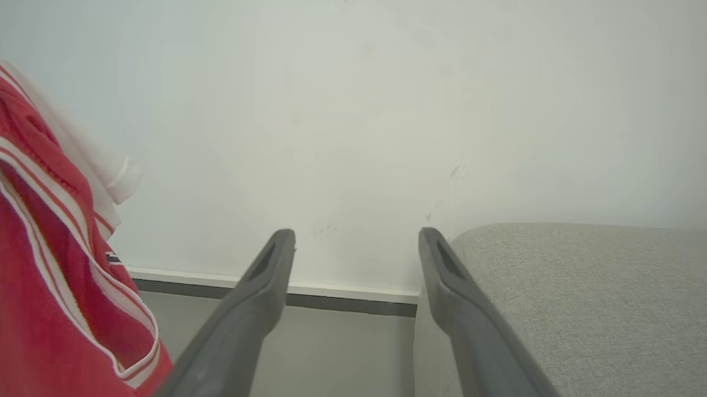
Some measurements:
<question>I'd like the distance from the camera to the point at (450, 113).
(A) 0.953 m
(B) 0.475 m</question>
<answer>(B)</answer>
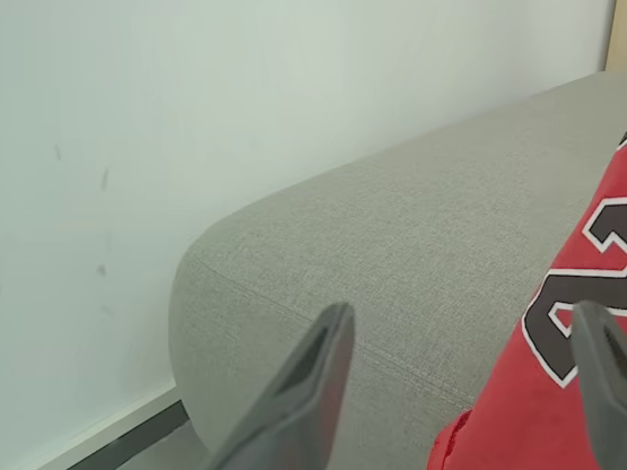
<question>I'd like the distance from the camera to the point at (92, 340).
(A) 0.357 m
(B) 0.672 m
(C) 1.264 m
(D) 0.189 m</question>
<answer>(B)</answer>
